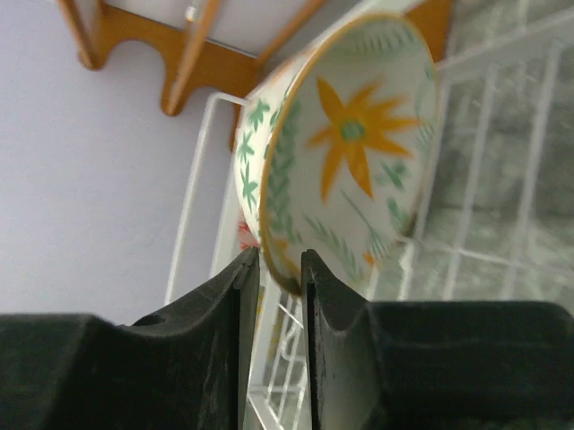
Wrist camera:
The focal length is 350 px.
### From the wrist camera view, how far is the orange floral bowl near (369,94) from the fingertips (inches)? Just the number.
3.6

